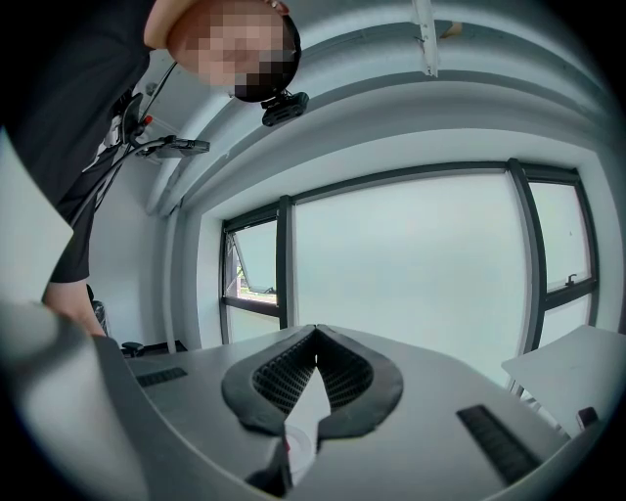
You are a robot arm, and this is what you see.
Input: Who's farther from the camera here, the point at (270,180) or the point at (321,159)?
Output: The point at (270,180)
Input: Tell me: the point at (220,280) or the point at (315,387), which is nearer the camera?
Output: The point at (315,387)
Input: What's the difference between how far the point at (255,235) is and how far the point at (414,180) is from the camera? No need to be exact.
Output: Roughly 659 mm
